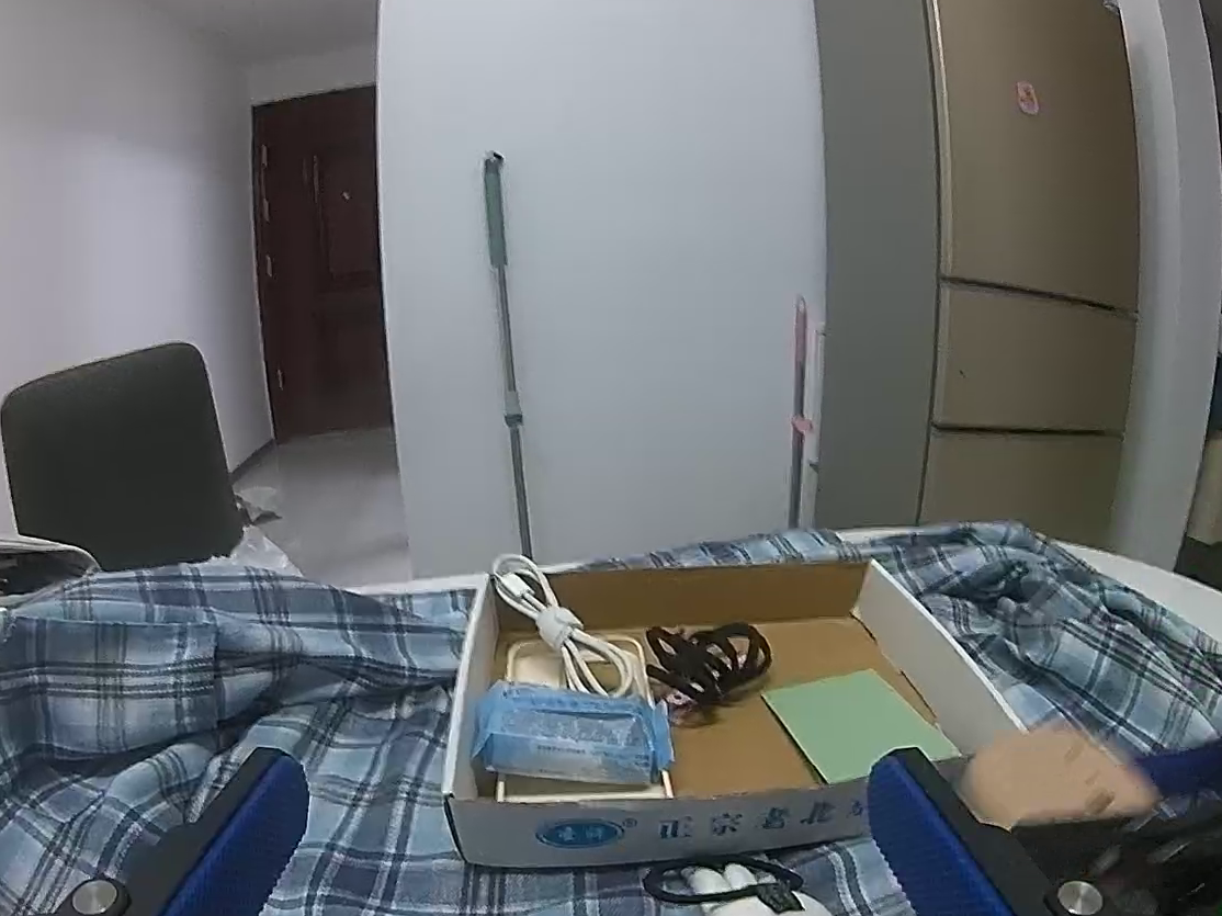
The vertical direction in the picture that takes the gold refrigerator to the cardboard box at <837, 636> is down.
The horizontal direction the cardboard box at <837, 636> must move in the image to reach the blue packet is left.
In order to be centred horizontally, the gold refrigerator would have to be shifted to the left.
